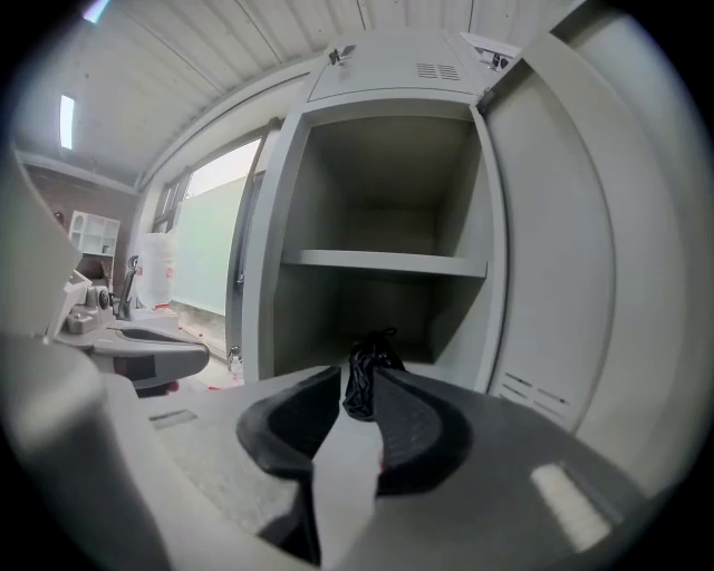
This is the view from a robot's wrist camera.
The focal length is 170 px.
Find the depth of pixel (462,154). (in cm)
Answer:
Roughly 23.0 cm from the viewpoint.
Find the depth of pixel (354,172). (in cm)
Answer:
Roughly 33.9 cm from the viewpoint.
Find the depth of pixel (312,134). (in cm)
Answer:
Roughly 21.4 cm from the viewpoint.
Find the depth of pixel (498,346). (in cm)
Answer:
Roughly 12.3 cm from the viewpoint.
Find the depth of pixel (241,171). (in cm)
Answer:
Roughly 120.5 cm from the viewpoint.
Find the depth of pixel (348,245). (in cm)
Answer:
Roughly 56.2 cm from the viewpoint.
